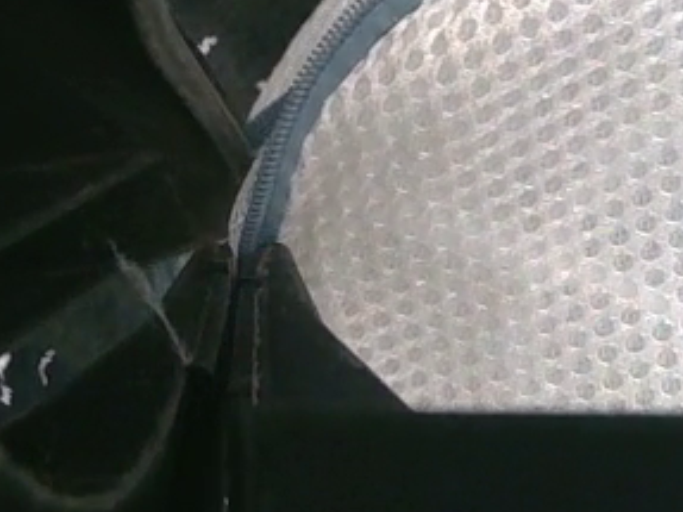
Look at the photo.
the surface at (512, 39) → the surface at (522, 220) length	2.7 cm
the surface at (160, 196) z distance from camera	13.7 cm
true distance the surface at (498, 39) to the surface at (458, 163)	1.9 cm
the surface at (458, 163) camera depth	14.7 cm
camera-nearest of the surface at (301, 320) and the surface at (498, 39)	the surface at (301, 320)
